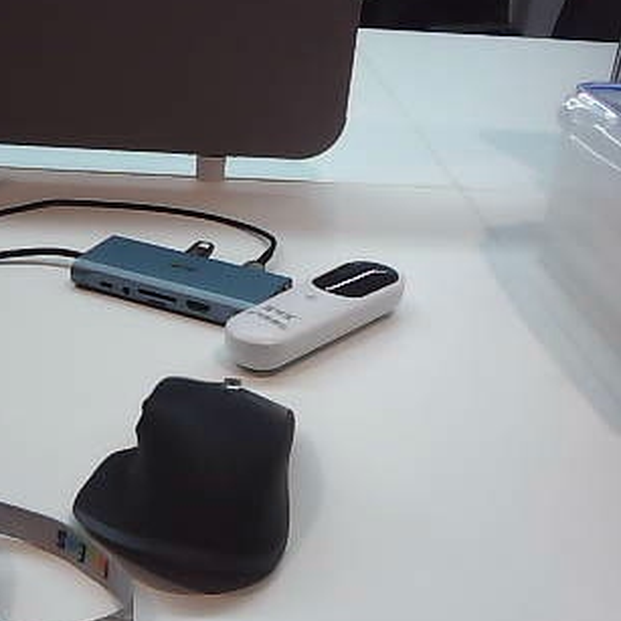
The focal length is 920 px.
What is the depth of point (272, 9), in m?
0.671
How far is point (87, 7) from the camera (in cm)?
67.2
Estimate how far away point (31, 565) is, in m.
0.337
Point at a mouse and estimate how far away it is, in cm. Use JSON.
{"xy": [193, 480], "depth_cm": 33.3}
